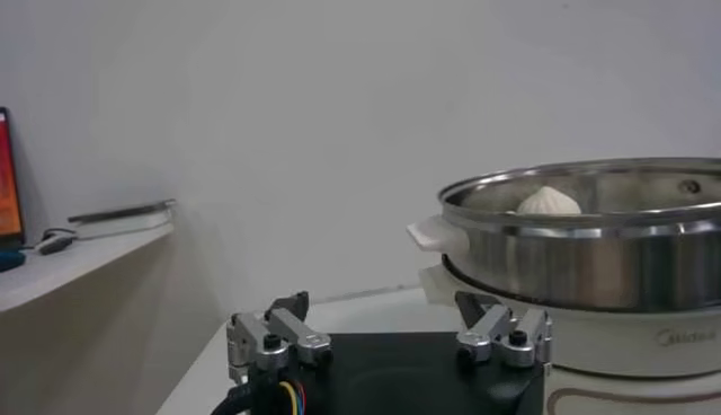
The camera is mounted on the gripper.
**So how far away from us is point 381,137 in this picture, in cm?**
About 68cm from the camera.

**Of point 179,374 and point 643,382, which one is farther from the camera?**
Point 179,374 is the more distant one.

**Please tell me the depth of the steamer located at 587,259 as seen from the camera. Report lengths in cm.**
About 27cm.

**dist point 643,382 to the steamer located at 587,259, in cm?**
Roughly 11cm.

